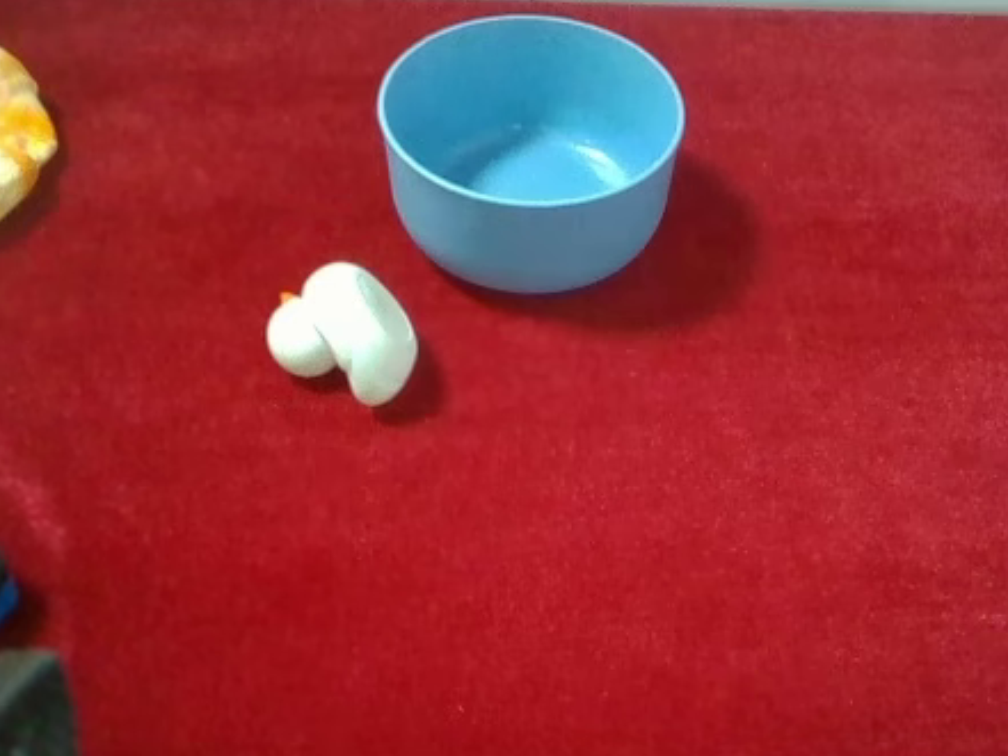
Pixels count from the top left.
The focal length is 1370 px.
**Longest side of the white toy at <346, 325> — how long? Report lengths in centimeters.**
about 5.5 centimeters

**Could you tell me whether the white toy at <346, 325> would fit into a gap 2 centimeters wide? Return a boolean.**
false

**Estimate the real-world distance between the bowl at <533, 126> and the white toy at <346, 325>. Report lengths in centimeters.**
about 16.0 centimeters

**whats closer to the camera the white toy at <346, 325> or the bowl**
the white toy

